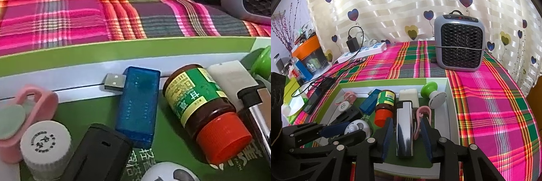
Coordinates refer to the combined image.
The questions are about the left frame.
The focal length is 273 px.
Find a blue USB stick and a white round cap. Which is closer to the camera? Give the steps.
Blue USB stick: pixel (138, 104), depth ≈ 15.4 cm
White round cap: pixel (46, 142), depth ≈ 12.5 cm
Depths: 12.5 < 15.4
Closer to the camera: white round cap
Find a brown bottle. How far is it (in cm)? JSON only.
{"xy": [201, 104], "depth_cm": 14.5}
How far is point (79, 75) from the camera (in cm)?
16.4
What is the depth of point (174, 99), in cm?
15.7
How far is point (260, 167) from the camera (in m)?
0.162
